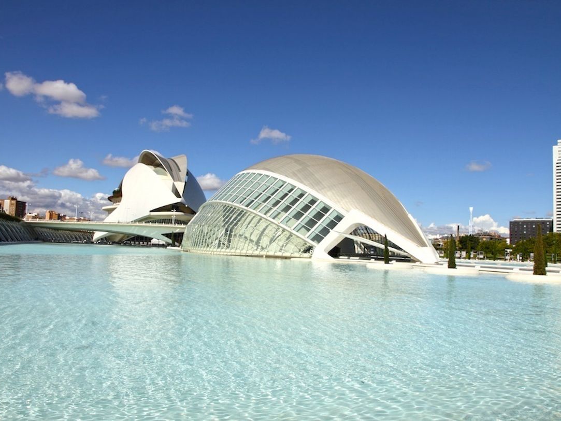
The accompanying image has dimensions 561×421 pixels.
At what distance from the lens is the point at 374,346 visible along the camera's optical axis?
799 centimetres

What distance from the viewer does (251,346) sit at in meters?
7.81

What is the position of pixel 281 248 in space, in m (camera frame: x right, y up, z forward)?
(0.08, -2.88, 34.53)

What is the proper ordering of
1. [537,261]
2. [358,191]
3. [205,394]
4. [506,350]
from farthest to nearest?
1. [358,191]
2. [537,261]
3. [506,350]
4. [205,394]

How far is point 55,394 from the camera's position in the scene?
5408 mm

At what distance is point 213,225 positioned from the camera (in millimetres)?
41500

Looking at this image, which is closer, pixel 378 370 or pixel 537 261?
pixel 378 370

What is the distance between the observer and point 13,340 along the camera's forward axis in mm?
7598

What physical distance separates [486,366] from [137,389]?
200 inches

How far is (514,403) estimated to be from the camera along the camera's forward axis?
5.55 metres

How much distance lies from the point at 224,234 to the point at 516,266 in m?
23.6

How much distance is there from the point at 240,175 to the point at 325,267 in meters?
19.0

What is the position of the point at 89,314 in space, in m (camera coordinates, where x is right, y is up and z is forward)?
(-4.08, -2.24, 9.78)

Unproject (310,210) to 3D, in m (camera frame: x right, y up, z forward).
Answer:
(2.22, 0.02, 33.92)

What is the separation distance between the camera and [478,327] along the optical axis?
9.80m

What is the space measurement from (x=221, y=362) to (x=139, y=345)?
1.60 metres

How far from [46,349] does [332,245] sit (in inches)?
1042

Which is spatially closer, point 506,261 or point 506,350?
point 506,350

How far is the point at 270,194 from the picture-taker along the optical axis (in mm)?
36996

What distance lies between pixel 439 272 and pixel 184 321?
18752 millimetres

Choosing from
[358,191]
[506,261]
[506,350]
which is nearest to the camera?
[506,350]

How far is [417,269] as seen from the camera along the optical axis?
88.5ft
